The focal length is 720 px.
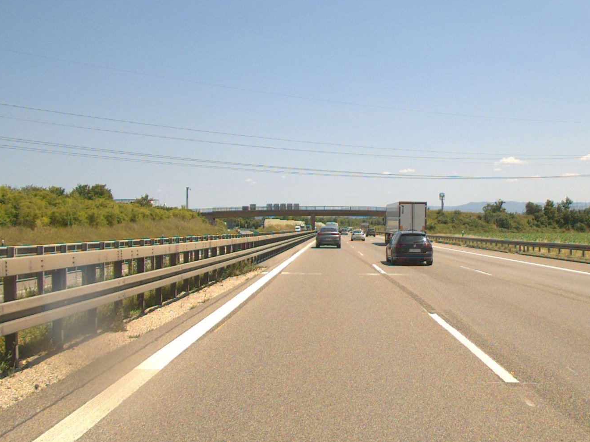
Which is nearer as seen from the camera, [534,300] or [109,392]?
[109,392]

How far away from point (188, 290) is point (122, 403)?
11.1 m

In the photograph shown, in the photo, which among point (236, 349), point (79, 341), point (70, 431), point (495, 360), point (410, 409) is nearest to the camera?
point (70, 431)

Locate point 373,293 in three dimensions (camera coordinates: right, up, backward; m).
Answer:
(1.82, -1.61, -16.60)

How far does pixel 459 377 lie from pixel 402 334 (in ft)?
9.76

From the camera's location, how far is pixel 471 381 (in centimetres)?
716

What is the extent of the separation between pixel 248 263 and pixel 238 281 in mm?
5554

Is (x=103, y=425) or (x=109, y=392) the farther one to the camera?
(x=109, y=392)

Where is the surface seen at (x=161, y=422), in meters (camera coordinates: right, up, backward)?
(-1.04, -1.50, -5.73)

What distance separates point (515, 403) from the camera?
6192mm

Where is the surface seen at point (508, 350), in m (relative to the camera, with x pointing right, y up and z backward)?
(2.70, -1.56, -8.95)

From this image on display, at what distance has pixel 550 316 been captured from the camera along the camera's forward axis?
12416mm

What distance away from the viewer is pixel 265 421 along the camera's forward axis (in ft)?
18.8

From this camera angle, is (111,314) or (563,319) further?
(111,314)

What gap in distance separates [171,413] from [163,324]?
18.7 feet

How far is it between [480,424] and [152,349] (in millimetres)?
4835

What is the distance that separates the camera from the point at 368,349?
896cm

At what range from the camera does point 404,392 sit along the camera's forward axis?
22.0 feet

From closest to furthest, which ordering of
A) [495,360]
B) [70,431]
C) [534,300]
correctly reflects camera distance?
1. [70,431]
2. [495,360]
3. [534,300]

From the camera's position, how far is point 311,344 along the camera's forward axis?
9.48m

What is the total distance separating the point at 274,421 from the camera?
19.5 ft

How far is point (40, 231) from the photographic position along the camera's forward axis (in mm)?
75651

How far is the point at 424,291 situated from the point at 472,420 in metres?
11.8
